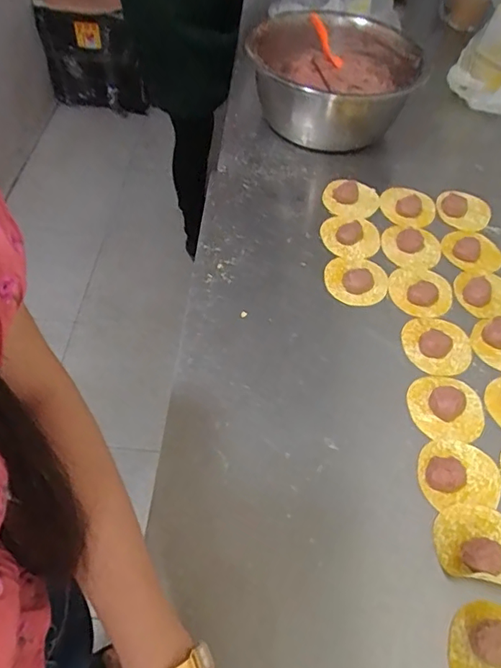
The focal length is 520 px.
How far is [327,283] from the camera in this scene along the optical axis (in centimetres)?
66.8

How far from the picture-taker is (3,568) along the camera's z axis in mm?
308

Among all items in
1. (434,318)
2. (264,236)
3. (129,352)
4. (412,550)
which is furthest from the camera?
(129,352)

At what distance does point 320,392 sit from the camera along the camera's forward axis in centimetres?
57.3

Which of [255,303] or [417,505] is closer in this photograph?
[417,505]

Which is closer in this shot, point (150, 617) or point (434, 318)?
point (150, 617)

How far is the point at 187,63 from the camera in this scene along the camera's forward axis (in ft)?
4.23

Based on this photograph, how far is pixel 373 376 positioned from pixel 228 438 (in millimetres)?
182

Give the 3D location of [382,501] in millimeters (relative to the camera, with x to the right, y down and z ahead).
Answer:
(129, 163, 505)

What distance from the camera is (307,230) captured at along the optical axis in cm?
73.4

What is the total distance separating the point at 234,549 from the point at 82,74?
211.6 centimetres

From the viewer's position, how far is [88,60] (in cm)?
204.6

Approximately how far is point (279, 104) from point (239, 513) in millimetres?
628

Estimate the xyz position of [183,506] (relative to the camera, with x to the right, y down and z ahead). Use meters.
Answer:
(-0.062, 0.160, 0.480)

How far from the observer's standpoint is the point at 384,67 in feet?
2.94

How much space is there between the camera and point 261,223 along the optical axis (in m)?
0.74

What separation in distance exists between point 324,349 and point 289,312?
0.07 meters

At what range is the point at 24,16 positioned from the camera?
2028 millimetres

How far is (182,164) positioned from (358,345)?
106.9cm

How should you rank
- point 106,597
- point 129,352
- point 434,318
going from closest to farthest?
point 106,597 → point 434,318 → point 129,352

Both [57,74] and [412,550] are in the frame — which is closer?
[412,550]

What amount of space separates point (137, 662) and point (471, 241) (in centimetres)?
63.8

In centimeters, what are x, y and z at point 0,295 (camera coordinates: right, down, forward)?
(-12.0, -1.8, 24.9)
